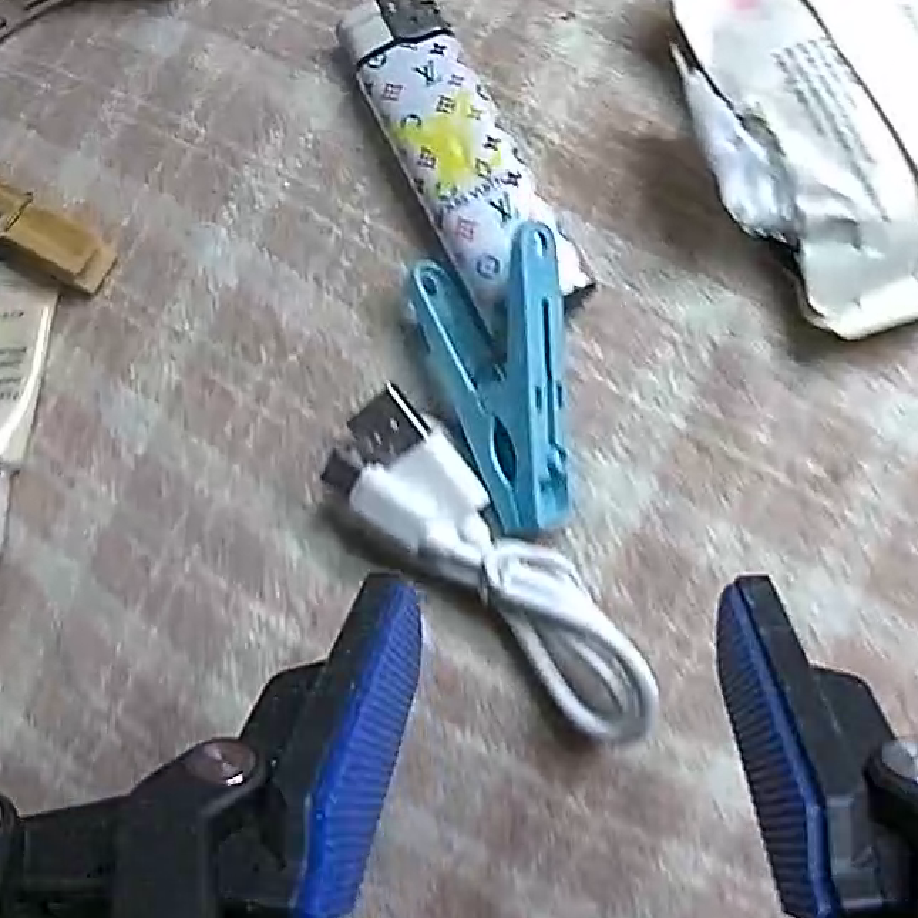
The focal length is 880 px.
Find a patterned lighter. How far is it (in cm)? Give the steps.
Location: (456, 145)
Endpoints: (408, 187), (508, 130)
Size in the image = √((508 - 408)² + (187 - 130)²) = 115 px
True size ≈ 2.5 cm
Distance = focal length × true size / size in the image = 880 × 2.5 / 115 = 19.1 cm
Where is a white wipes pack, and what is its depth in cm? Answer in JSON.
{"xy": [864, 130], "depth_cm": 17.1}
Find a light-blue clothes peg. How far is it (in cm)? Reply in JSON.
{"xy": [501, 373], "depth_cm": 17.2}
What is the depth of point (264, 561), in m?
0.173
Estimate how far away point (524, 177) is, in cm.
18.0
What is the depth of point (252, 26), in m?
0.200
